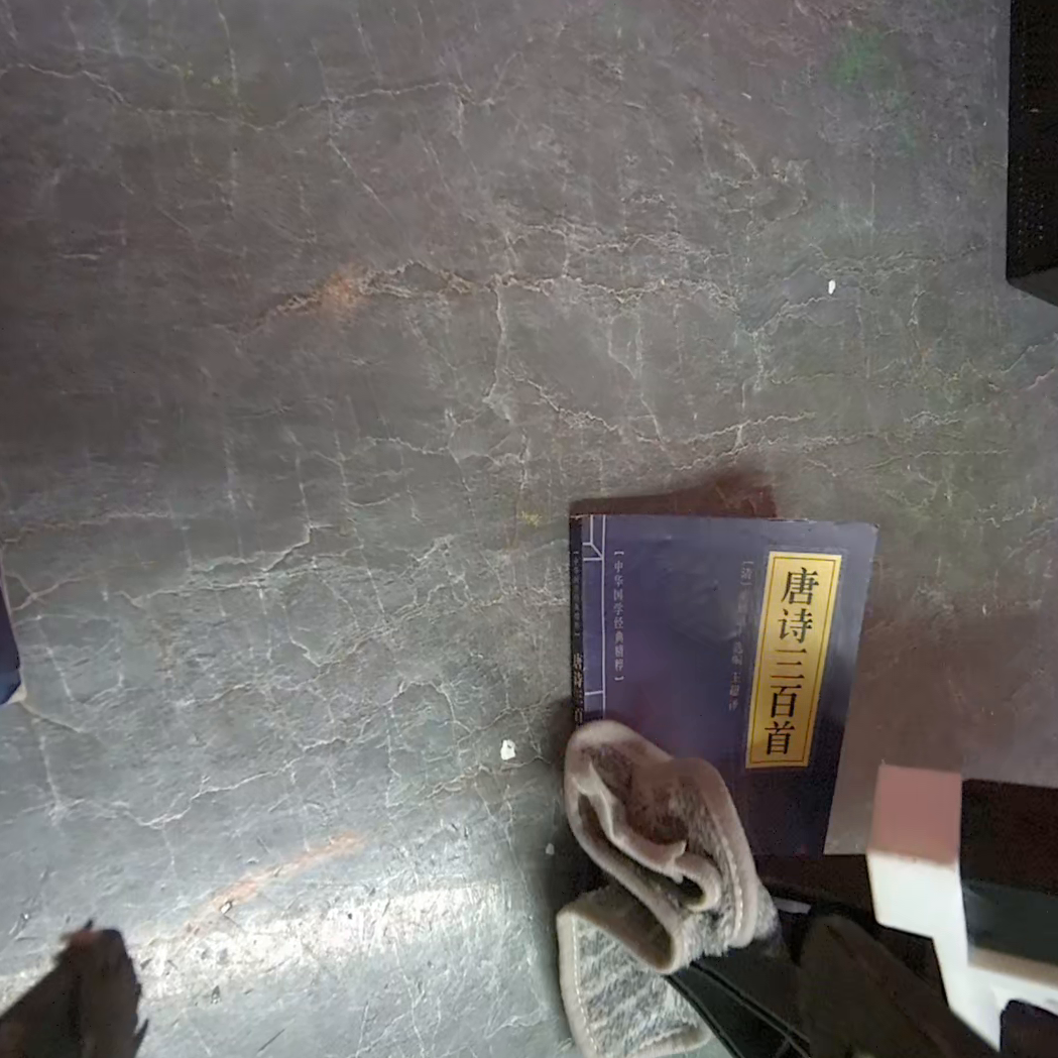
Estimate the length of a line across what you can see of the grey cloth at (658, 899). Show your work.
Actual span ≈ 6.6 cm
Endpoints: (577, 899), (770, 899)
Span in the image = 770 − 577 = 193 px
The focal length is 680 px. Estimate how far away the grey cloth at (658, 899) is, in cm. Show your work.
Depth = focal length × actual span ÷ span in the image = 680 × 6.6 ÷ 193 = 23.3 cm
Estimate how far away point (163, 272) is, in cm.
19.6
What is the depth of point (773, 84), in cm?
33.1
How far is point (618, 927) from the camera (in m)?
0.24
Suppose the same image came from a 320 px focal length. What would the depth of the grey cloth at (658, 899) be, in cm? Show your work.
Depth = focal length × actual span ÷ span in the image = 320 × 6.6 ÷ 193 = 10.9 cm
